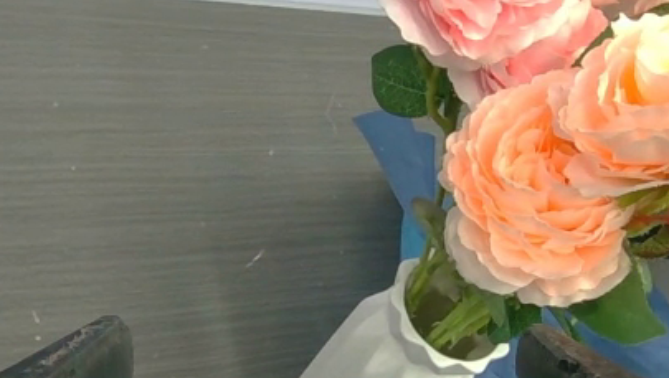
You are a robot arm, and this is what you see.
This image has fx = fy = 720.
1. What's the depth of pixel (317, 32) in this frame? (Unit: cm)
Looks like 83.1 cm.
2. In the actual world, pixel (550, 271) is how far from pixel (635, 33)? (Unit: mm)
About 67 mm, straight-line.
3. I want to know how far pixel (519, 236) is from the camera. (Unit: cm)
Roughly 20.6 cm from the viewpoint.
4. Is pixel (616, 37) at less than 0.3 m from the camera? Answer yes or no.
Yes
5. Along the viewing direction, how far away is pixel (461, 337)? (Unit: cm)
Estimated at 34.6 cm.
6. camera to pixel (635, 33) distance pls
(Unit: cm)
Looks like 18.5 cm.
